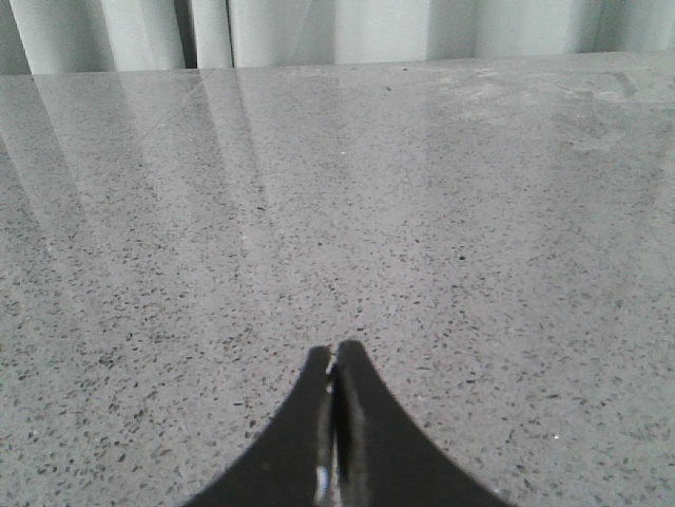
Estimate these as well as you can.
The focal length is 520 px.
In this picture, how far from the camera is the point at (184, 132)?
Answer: 446 millimetres
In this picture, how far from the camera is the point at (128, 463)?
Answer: 174 millimetres
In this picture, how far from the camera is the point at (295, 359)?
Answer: 210 millimetres
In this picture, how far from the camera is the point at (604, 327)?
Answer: 217 millimetres
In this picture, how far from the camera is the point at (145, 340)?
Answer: 225 millimetres
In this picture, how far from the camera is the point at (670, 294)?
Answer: 234 millimetres
